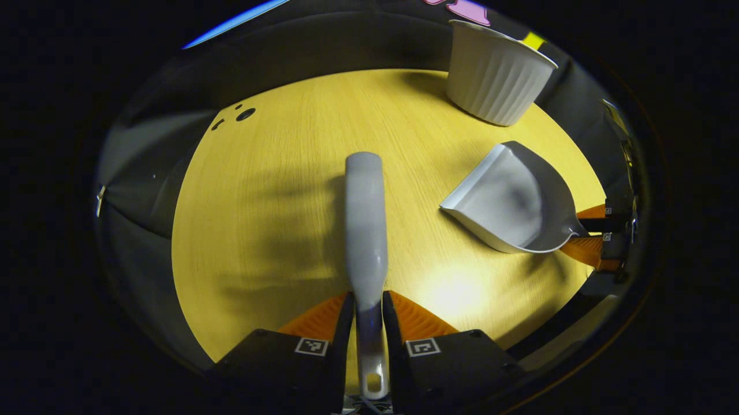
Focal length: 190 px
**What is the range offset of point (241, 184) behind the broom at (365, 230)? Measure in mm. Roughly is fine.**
With the broom at (365, 230) set to zero depth, point (241, 184) sits at 103 mm.

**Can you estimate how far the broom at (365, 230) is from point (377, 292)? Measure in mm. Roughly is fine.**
The real-world distance between point (377, 292) and the broom at (365, 230) is approximately 48 mm.

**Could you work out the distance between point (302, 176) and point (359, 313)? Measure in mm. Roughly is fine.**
Point (302, 176) and point (359, 313) are 191 mm apart.

